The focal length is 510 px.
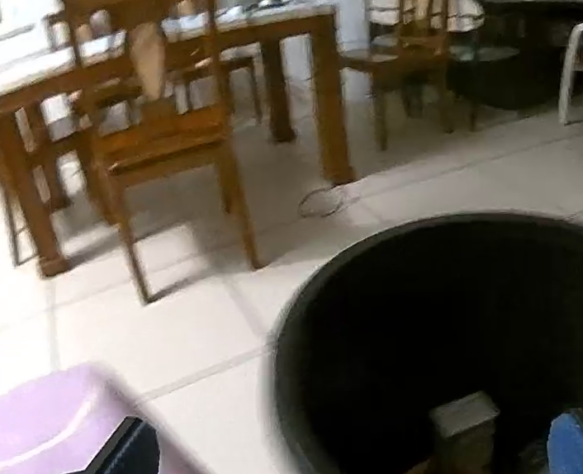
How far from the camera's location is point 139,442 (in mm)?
98

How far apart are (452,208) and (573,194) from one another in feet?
1.913

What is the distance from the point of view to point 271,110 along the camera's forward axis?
9.313ft

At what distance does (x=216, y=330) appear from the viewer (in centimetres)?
148.9

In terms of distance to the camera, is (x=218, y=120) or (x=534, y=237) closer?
(x=534, y=237)

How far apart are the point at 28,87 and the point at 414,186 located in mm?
1607

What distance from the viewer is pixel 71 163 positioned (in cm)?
303.5

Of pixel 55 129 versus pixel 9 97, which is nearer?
pixel 9 97

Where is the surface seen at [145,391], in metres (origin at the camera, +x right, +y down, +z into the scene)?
(-0.403, 0.406, 1.309)

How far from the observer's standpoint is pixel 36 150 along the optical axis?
1.903 m

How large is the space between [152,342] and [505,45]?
2602mm

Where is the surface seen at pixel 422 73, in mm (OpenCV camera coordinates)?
(806, -1053, 3081)

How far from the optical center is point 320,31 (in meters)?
1.947

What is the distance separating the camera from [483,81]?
294.8 centimetres

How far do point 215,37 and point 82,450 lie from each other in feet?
4.510

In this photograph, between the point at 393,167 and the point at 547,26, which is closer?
the point at 393,167

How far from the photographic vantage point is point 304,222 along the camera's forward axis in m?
2.010

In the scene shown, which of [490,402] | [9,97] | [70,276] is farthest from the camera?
[70,276]

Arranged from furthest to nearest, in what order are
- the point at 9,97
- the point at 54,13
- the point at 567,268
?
the point at 54,13 → the point at 9,97 → the point at 567,268

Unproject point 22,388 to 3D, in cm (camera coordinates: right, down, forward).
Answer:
(-17.7, 9.2, 28.9)

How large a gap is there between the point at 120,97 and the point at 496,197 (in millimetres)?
1968

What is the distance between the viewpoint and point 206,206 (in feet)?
7.385

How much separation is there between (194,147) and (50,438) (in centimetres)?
135.4
